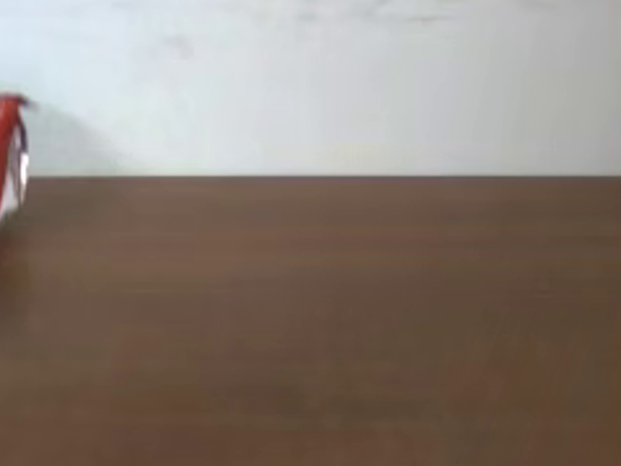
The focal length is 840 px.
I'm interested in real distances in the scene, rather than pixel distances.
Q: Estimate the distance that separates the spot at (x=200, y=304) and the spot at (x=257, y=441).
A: Approx. 12.2 cm
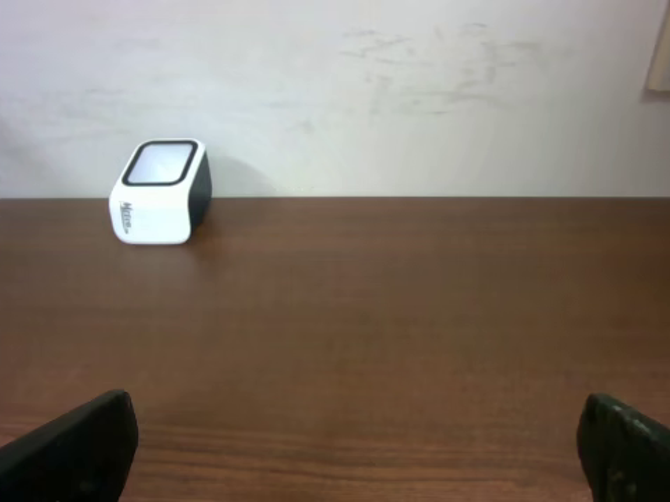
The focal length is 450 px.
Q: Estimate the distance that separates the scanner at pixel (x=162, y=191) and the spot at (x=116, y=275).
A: Approx. 10.3 cm
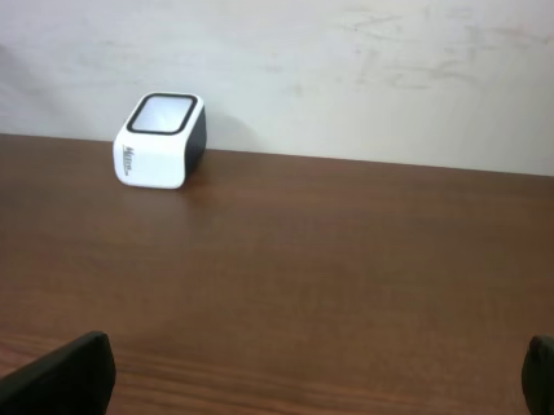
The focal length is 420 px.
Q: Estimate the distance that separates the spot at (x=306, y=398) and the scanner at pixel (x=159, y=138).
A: Approx. 35.9 cm
